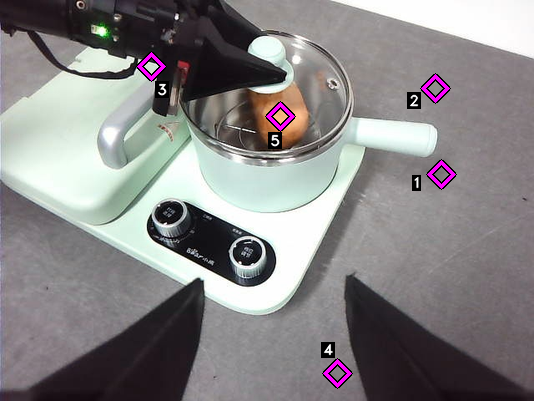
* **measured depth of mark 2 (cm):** 57
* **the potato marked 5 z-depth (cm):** 35
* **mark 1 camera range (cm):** 48
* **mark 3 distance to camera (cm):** 45
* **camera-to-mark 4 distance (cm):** 35
